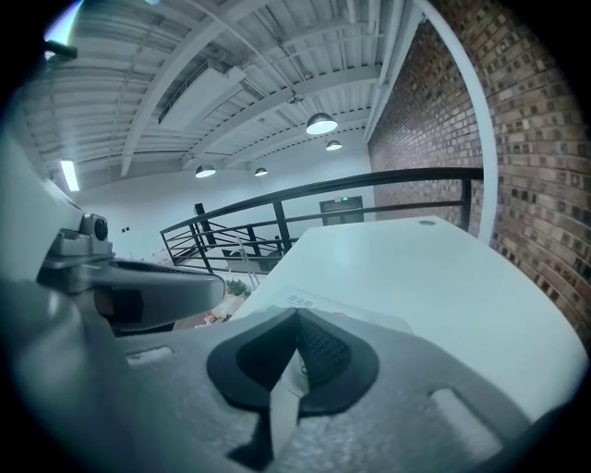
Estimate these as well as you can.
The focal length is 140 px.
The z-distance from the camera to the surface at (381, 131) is 259 centimeters.
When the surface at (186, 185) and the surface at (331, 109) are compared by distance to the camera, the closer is the surface at (331, 109).
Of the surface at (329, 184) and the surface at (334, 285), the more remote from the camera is the surface at (329, 184).
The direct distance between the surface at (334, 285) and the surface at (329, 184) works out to 76 centimeters.
